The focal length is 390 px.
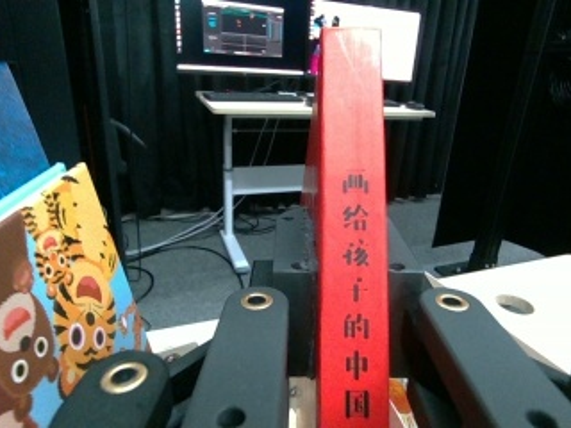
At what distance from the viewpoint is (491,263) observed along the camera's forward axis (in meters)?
1.78

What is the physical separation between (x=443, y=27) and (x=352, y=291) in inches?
111.94

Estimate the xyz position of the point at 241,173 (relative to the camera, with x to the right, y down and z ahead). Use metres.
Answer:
(-0.231, -0.213, 2.071)

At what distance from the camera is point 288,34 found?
74.14 inches

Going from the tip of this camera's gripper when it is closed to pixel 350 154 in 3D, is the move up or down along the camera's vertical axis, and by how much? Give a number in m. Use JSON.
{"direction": "up", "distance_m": 0.019}

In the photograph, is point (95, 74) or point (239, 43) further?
point (239, 43)

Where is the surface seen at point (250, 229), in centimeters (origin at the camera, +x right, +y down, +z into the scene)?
(-20.6, 9.0, 232.0)

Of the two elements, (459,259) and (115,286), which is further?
(459,259)

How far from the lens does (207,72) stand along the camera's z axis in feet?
6.07

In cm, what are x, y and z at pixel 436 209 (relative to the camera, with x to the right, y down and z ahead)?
(108.9, -3.2, 276.3)

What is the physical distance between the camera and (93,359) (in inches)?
5.32

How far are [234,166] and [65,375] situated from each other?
207.7 centimetres

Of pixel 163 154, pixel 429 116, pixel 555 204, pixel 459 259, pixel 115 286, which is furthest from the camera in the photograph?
pixel 163 154

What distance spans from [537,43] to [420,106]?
538 millimetres

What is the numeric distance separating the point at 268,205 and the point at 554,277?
200.7cm

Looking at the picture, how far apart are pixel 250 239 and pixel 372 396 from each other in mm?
2143

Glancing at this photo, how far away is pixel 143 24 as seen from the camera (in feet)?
6.38

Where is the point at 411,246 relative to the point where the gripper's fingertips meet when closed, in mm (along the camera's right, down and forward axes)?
(704, 181, 2074)

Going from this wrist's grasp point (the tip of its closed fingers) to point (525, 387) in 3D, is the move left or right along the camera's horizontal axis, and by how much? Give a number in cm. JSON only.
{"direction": "right", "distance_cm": 2.0}

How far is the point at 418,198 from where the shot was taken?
2.93 metres

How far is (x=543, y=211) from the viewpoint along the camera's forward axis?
61.67 inches

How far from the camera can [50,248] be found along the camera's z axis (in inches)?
4.75

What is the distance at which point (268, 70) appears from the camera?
6.298ft

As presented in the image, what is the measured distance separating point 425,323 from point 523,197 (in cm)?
187.5

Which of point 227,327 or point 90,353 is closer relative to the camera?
point 227,327

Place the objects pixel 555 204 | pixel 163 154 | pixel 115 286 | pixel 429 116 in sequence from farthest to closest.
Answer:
pixel 163 154, pixel 429 116, pixel 555 204, pixel 115 286

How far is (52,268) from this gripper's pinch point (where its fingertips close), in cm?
8.5
